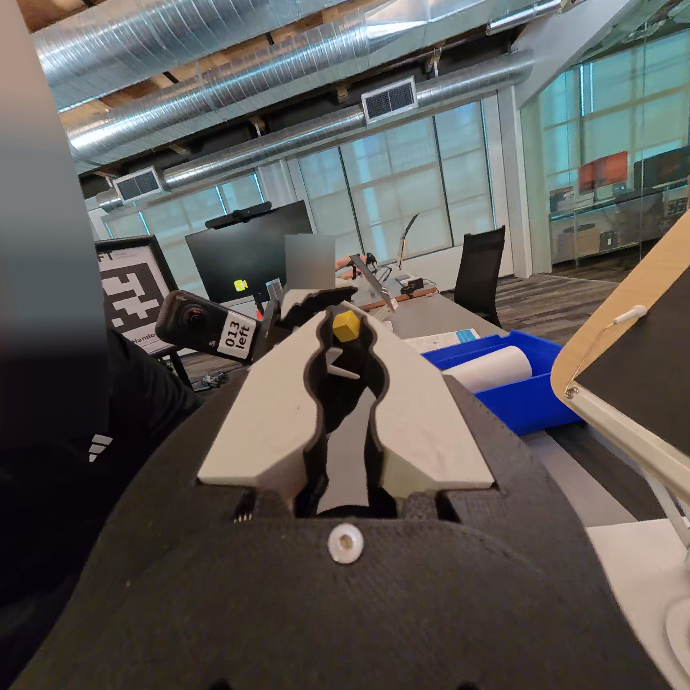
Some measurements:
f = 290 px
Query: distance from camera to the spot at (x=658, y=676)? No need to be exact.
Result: It's 4 centimeters away.
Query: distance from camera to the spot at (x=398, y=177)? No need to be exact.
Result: It's 480 centimeters away.
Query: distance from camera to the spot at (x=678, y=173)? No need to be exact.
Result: It's 361 centimeters away.
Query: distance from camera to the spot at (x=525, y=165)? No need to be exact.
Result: It's 431 centimeters away.
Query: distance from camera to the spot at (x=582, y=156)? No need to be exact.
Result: It's 414 centimeters away.
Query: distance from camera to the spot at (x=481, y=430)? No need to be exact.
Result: It's 8 centimeters away.
